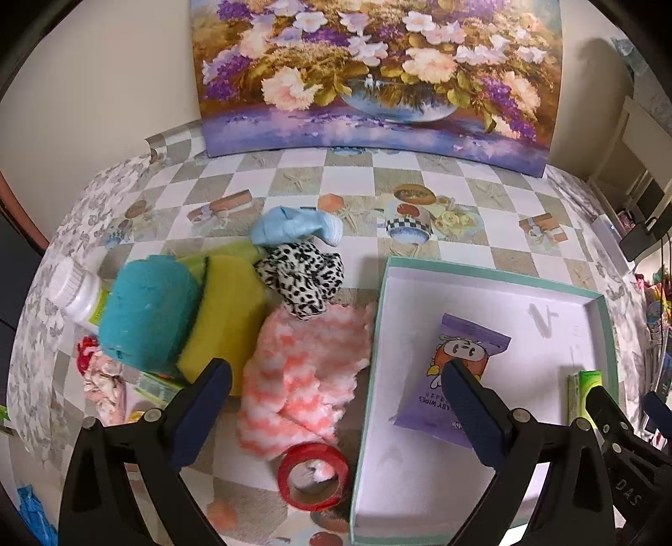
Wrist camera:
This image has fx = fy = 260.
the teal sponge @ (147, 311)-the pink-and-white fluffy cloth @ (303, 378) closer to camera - the teal sponge
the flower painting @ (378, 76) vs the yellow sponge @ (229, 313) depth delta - 10.3cm
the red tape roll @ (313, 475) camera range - 16.0cm
